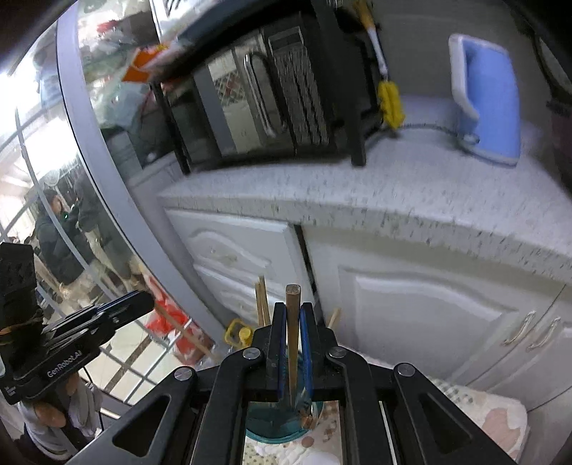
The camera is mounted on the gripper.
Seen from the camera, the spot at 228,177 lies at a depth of 17.3 inches.
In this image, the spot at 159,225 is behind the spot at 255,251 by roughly 7.5 inches.
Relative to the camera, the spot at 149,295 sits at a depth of 6.0 inches.
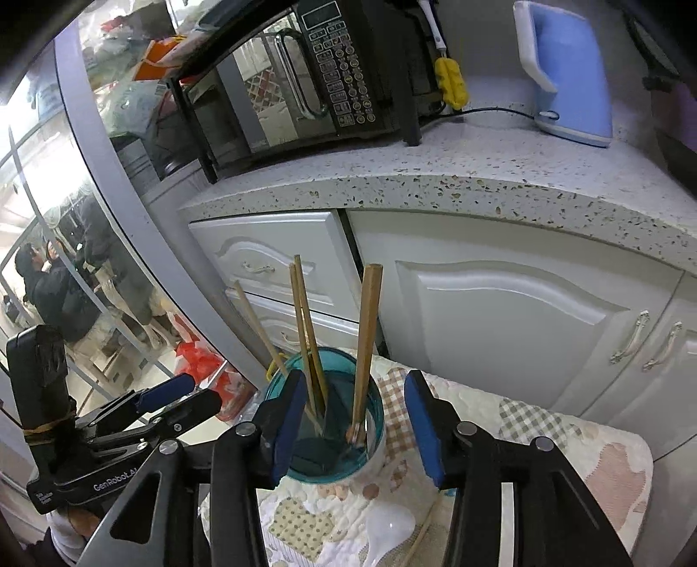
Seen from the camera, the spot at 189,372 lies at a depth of 35.5 inches.
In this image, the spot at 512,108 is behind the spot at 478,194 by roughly 7.0 inches.
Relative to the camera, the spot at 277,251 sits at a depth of 17.1 inches.
